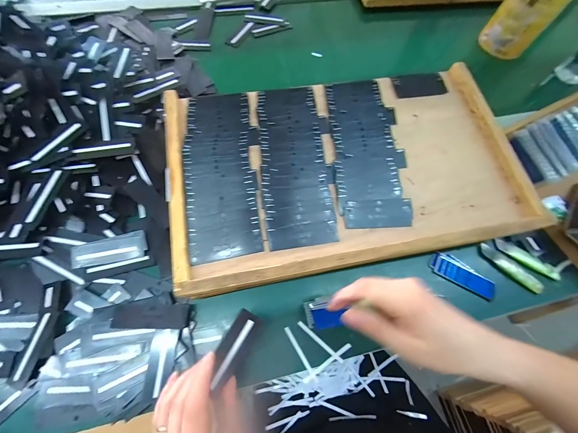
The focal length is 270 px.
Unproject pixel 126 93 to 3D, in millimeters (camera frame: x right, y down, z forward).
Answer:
(-268, -203, 444)

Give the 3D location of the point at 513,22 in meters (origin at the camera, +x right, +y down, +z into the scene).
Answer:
(0.463, -0.399, 0.553)

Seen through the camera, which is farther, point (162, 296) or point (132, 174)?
point (132, 174)

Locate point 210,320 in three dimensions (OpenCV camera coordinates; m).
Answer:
(-0.109, 0.144, 0.371)

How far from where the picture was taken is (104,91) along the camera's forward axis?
1.392ft

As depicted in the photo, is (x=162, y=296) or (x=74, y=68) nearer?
(x=162, y=296)

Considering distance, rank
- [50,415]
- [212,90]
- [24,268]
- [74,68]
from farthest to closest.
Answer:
[212,90] → [74,68] → [24,268] → [50,415]

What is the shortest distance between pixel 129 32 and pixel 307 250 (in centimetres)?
57.3

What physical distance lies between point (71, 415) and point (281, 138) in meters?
0.440

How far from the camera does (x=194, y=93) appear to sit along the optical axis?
1.666 ft

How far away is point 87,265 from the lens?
0.369 metres

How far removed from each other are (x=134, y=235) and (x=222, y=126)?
0.204 meters

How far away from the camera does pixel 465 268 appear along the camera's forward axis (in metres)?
0.420

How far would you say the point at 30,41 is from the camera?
1.381ft

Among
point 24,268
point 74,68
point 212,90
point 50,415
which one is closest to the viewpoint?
point 50,415

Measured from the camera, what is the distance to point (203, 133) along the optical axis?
1.286 feet

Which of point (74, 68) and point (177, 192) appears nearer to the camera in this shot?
point (177, 192)

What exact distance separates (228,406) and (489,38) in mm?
849

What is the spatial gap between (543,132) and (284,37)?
1.773 ft

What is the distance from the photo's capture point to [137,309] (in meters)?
0.347

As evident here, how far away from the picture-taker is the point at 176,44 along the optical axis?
0.548 meters

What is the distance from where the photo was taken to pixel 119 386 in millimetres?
318

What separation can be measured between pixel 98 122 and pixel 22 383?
0.359 m
